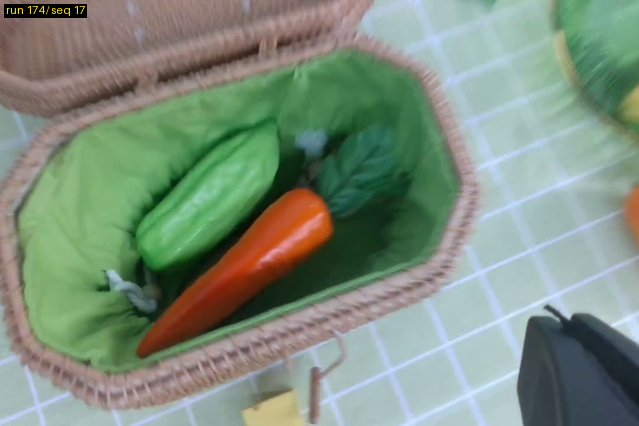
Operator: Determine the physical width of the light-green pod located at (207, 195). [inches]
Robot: approx. 1.9 in
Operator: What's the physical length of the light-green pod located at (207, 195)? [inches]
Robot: approx. 4.9 in
